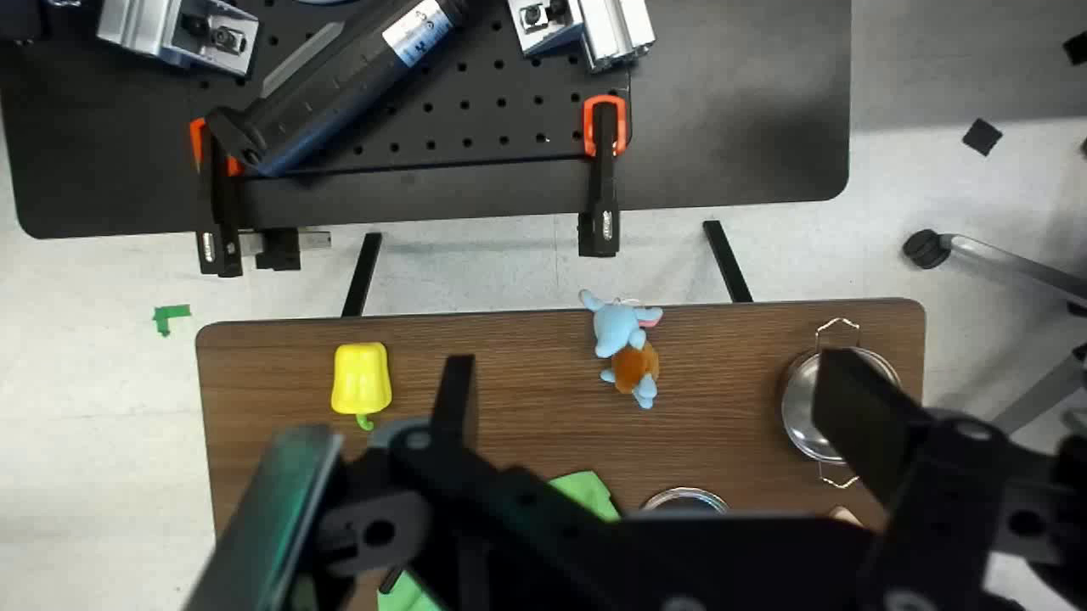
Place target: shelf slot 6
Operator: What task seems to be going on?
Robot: Robot tabletop object manipulation
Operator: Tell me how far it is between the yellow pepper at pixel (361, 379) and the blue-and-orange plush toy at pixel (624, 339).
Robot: 22.2 cm.
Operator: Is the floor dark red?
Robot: No, the floor is a pale whitish grey.
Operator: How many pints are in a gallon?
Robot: 8 pints
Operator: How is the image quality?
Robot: The scene is brightly lit but slightly soft, with the nearby gripper blurry.
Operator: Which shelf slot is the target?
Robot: Slot 6
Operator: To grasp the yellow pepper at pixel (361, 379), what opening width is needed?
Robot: 4.9 cm.
